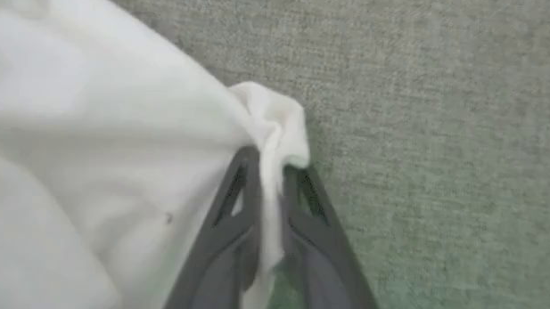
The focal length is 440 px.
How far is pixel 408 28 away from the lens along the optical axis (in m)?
0.096

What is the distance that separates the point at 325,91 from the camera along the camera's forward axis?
0.095m

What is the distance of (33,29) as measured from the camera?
0.276 feet

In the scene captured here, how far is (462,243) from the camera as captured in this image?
96 mm

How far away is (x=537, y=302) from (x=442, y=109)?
0.148 feet

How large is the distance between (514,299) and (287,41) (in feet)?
0.239

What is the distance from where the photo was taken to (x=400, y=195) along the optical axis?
0.095 metres

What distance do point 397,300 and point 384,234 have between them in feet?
0.044

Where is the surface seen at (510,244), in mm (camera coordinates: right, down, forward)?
(50, 19, 96)

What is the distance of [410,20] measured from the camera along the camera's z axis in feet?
0.315

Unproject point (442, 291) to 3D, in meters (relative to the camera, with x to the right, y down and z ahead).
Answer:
(0.035, 0.028, 0.096)

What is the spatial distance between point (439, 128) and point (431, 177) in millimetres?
11

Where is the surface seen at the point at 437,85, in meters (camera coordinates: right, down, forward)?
(0.035, -0.015, 0.096)

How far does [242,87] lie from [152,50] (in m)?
0.020

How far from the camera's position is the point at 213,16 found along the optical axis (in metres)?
0.094

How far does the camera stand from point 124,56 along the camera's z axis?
86 millimetres

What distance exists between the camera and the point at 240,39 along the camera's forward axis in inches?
3.71
